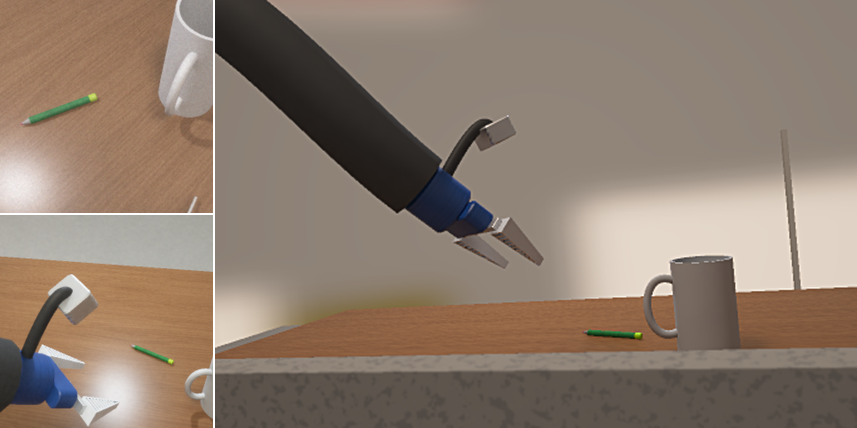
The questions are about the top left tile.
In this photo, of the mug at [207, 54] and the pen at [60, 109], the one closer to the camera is the mug.
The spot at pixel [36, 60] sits 37.6 cm from the camera.
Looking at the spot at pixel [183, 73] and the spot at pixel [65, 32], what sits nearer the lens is the spot at pixel [183, 73].
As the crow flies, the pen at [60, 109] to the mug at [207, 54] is 17.5 cm.
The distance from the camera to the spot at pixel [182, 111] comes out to 30.7 cm.
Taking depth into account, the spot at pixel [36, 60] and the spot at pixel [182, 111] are 20.6 cm apart.
